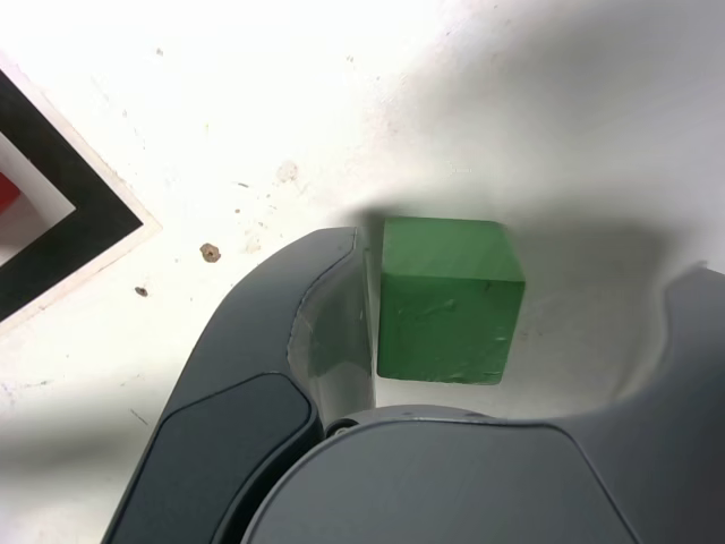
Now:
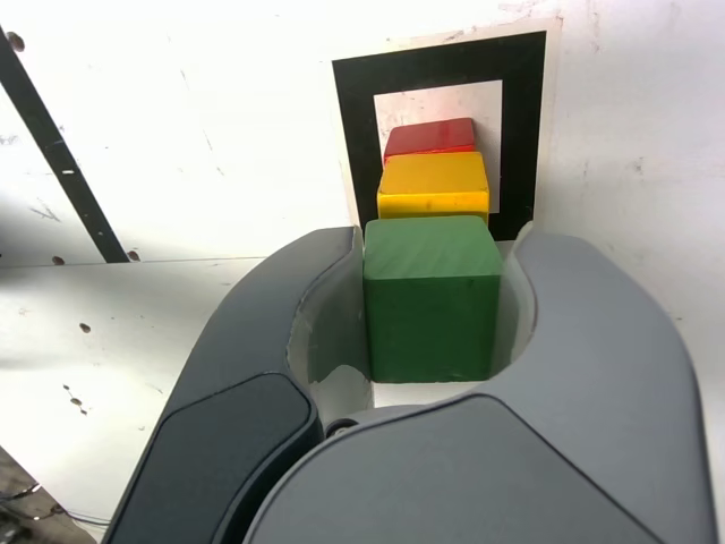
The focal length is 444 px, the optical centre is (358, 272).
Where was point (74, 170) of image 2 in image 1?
out of view
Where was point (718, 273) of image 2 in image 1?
[416, 149]
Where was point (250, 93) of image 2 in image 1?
out of view
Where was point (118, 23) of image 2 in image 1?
out of view
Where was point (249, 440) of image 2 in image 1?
on the gripper
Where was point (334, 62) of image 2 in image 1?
out of view
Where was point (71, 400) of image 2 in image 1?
out of view
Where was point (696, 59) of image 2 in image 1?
out of view
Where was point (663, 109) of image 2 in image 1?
out of view
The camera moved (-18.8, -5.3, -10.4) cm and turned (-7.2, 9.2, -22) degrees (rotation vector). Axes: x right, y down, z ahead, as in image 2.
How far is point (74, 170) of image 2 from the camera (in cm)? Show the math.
In image 1: out of view, so can't triangulate
Depth ≈ 27.2 cm
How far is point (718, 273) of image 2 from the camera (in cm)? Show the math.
In image 1: (416, 149)
Lens distortion: small
Without the rotation = (416, 149) rotated by (7.2, -9.2, 22) degrees = (400, 109)
Disparity in x = 400 − 718 = -318 px
Pixels from centre = 400 − 358 = 42 px
Depth = (focal length × move right − pixels from centre × move ahead) / disparity = (444 × (-18.8) − 42 × (-10.4)) / (-318) = (-8347.2 − (-436.8)) / (-318) = -7910.4 / (-318) = 24.9 cm
